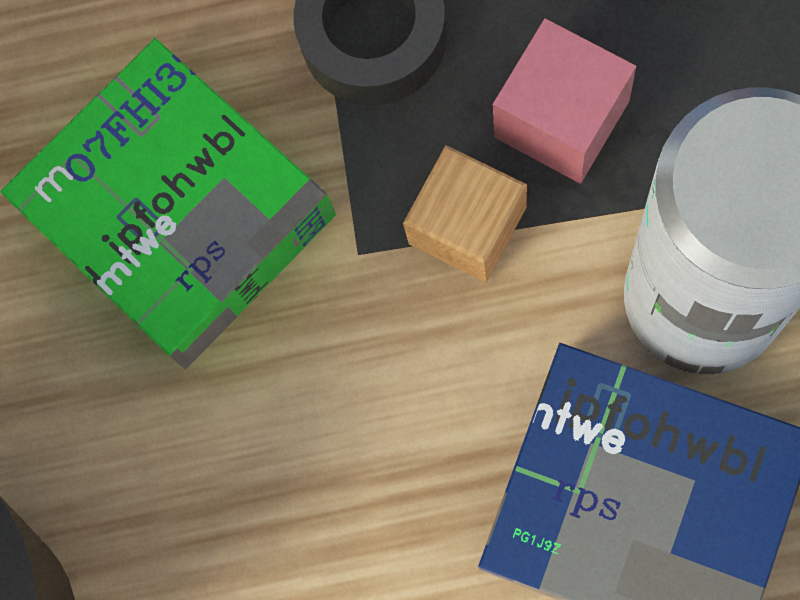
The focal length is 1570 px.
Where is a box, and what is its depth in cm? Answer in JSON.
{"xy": [170, 202], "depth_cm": 51.6}
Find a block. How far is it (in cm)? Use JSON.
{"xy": [562, 100], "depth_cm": 50.5}
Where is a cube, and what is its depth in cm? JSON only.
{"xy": [466, 213], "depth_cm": 50.3}
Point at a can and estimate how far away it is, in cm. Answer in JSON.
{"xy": [720, 234], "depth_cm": 39.1}
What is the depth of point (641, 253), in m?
0.45
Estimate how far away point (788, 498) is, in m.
0.48
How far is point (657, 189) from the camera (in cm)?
39.8
